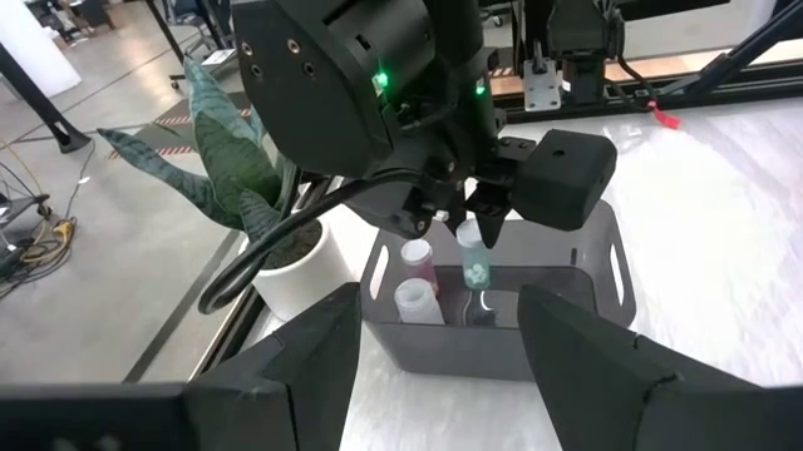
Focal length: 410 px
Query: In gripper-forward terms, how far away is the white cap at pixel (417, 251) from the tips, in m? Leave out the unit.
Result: 0.24
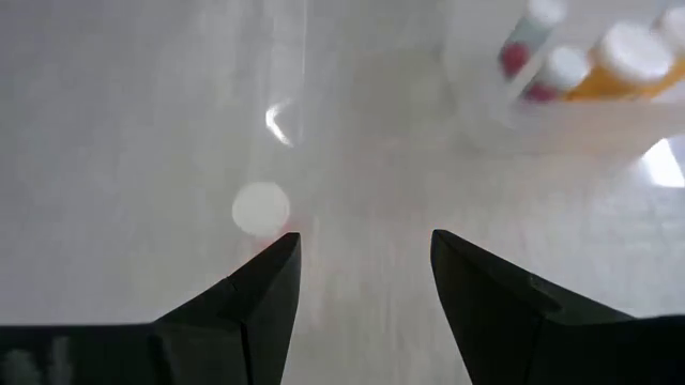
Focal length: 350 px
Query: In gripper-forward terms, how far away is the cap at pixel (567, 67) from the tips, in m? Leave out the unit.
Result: 0.12
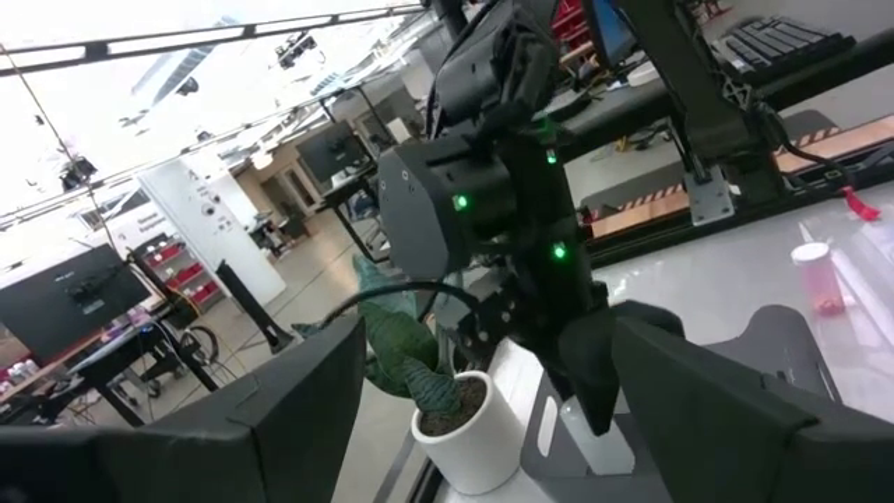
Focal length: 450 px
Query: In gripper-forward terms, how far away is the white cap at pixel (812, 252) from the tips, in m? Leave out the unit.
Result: 0.27
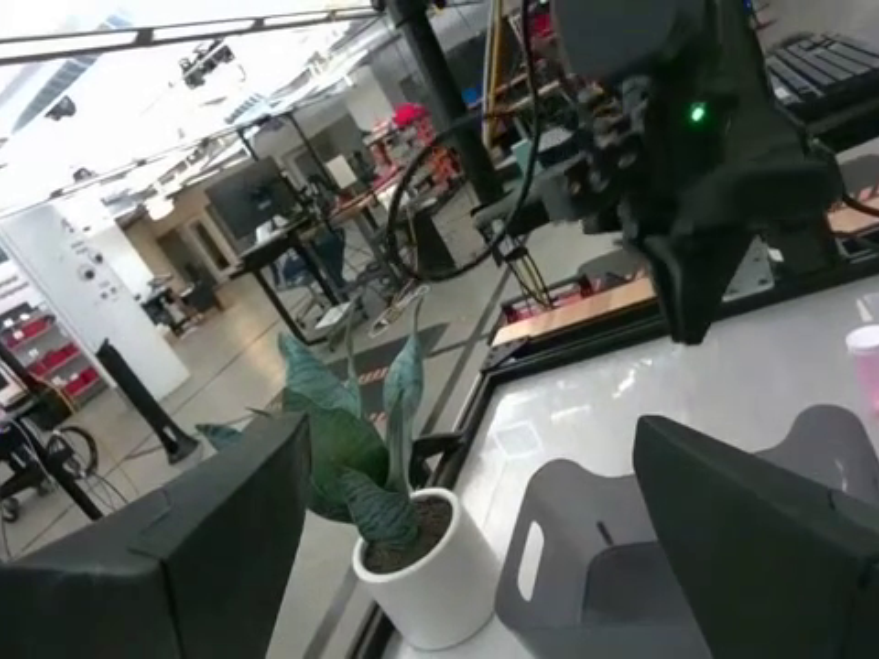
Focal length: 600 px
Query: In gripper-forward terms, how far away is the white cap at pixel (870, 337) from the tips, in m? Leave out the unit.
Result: 0.27
